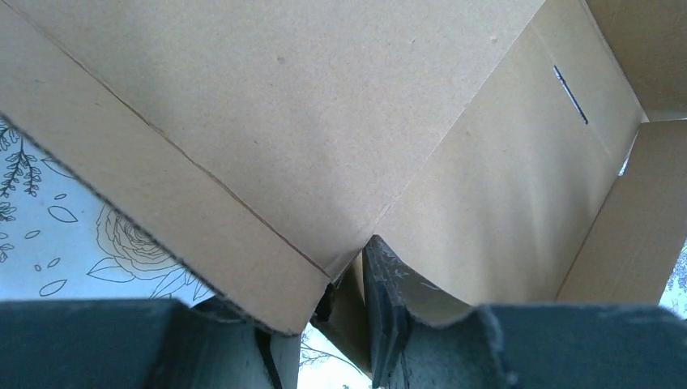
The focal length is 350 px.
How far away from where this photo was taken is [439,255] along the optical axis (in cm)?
21.1

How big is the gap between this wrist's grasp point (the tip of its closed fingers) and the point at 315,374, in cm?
7.6

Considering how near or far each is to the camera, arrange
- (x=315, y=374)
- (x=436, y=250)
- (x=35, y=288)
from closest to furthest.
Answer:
(x=35, y=288) < (x=315, y=374) < (x=436, y=250)

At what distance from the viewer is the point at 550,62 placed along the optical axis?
0.26 metres

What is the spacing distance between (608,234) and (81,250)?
346 mm

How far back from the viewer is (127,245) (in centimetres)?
14.2

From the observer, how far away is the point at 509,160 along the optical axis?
24.1cm

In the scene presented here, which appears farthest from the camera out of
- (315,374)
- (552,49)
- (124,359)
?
(552,49)

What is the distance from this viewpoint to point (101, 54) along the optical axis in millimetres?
102

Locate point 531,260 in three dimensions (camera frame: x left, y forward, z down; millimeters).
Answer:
(-135, 252, 45)

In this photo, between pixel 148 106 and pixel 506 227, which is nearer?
pixel 148 106

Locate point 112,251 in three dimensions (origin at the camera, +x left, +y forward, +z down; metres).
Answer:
(0.094, 0.139, 0.021)

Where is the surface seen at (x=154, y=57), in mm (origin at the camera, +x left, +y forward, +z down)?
(60, 108, -44)

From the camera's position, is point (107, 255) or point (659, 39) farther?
point (659, 39)

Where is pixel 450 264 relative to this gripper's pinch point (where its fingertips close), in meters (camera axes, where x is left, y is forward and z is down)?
(-0.068, 0.066, 0.022)

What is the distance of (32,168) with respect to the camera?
12.9 cm

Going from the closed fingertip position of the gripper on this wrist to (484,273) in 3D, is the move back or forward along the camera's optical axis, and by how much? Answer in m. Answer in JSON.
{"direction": "forward", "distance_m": 0.080}

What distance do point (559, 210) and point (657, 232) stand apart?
0.229ft

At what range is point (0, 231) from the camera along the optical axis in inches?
4.90

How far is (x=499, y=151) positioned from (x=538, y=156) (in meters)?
0.04

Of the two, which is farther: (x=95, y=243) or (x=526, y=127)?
(x=526, y=127)

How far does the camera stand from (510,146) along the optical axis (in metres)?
0.24

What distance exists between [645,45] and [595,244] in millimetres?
168

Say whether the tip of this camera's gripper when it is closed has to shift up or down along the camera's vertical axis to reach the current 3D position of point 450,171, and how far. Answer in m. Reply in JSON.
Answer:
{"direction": "up", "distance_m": 0.035}

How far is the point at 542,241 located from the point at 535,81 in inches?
4.64

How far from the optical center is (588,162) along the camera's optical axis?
28.7 centimetres

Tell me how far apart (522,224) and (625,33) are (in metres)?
0.19
